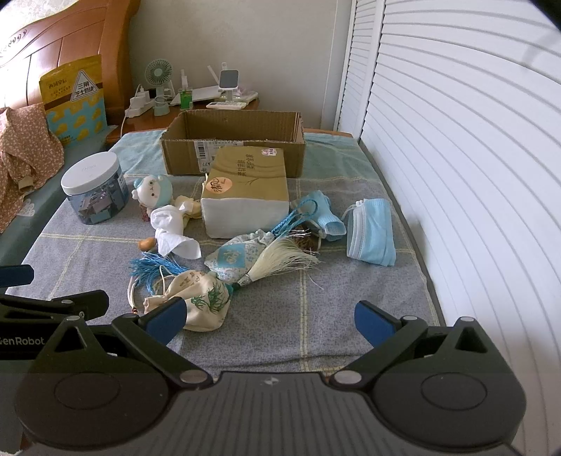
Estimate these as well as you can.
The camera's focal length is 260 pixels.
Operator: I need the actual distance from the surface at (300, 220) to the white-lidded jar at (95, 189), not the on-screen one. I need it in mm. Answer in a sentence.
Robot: Measured in 3D, the distance from the surface at (300, 220) to the white-lidded jar at (95, 189) is 274 millimeters.
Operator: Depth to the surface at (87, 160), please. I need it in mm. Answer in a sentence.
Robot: The surface at (87, 160) has a depth from the camera of 323 millimeters.
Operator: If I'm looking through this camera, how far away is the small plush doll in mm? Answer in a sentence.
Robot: From the lens, the small plush doll is about 300 millimeters away.
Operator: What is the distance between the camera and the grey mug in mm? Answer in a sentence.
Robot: I can't see the grey mug here.
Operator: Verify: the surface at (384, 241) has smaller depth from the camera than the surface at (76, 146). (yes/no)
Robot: yes
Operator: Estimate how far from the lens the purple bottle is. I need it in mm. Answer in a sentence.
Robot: I can't find the purple bottle in this picture.
